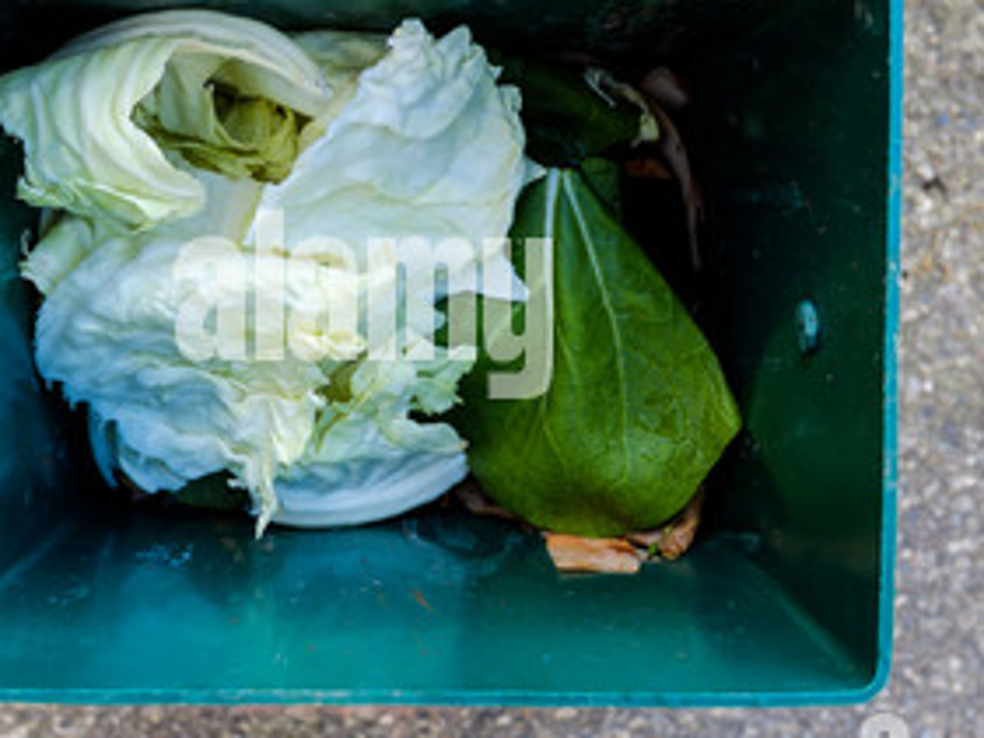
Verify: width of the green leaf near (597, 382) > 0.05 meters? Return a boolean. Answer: true
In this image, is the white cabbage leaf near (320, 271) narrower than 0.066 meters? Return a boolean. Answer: false
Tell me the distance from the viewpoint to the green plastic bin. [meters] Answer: about 0.575 meters
